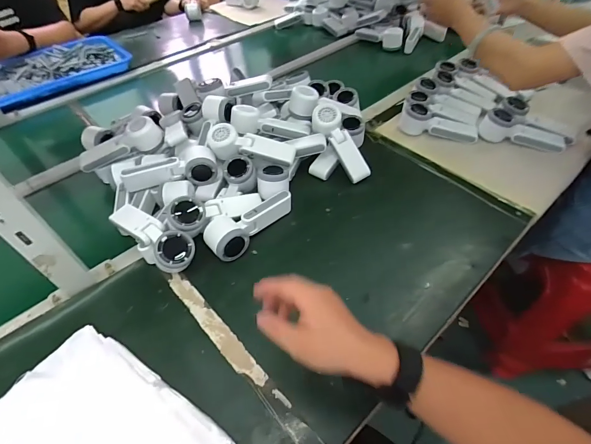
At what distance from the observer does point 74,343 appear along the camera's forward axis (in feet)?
1.411

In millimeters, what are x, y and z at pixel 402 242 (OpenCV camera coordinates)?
(224, 44, 702)

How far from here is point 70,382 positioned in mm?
400

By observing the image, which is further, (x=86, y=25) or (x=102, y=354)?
(x=86, y=25)

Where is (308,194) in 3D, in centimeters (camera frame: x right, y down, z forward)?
(2.5, -5.2, 65.0)

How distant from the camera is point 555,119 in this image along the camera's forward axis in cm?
78.0

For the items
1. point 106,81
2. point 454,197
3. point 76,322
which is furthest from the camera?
point 106,81

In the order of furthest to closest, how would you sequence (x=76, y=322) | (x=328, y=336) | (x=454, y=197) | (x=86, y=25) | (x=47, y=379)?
(x=86, y=25), (x=454, y=197), (x=76, y=322), (x=47, y=379), (x=328, y=336)

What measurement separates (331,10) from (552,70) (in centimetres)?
86.7

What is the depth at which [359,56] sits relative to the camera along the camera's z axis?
44.30 inches

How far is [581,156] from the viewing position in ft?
2.220

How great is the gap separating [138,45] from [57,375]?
47.63 inches

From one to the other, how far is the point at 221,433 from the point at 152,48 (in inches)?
51.62

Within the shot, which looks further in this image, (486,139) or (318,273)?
(486,139)

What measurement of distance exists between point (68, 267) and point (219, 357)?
0.834ft

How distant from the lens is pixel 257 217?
56.6 centimetres

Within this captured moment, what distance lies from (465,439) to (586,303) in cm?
70.0

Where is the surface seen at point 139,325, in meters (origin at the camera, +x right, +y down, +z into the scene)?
(-0.223, 0.149, 0.483)

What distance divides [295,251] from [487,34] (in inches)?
21.96

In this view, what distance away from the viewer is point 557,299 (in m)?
0.843

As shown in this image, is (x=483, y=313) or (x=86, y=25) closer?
(x=483, y=313)

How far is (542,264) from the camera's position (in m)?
0.870

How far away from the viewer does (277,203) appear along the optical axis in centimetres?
59.0
